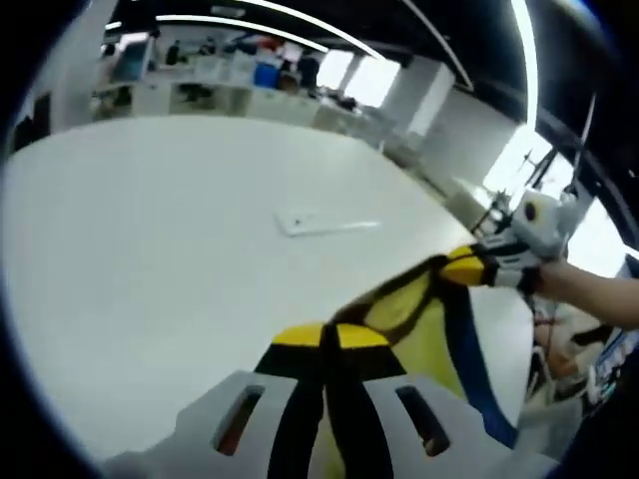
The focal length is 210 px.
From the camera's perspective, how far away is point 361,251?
1.164 ft

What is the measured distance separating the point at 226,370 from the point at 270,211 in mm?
249

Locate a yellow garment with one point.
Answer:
(410,311)

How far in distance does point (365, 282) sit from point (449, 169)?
4.800 metres

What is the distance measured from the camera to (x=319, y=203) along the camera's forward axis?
1.367ft

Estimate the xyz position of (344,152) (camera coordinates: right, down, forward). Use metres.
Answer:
(0.066, -0.309, 0.762)

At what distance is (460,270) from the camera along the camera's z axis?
186mm

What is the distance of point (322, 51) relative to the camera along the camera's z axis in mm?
3899

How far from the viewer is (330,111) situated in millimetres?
2199

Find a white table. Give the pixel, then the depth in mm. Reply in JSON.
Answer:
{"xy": [150, 230], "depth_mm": 208}

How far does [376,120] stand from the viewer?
90.79 inches

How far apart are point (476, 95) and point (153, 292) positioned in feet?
18.332

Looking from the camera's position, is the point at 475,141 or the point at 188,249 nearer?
the point at 188,249

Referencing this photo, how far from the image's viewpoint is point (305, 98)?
74.76 inches

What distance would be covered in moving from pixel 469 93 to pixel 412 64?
154.1 centimetres

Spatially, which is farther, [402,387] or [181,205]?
[181,205]

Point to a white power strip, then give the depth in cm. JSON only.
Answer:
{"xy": [319, 223], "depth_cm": 36.6}

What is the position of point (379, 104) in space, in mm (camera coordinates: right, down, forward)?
(1194, -2950, 4082)

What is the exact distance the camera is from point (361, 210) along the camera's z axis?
465mm
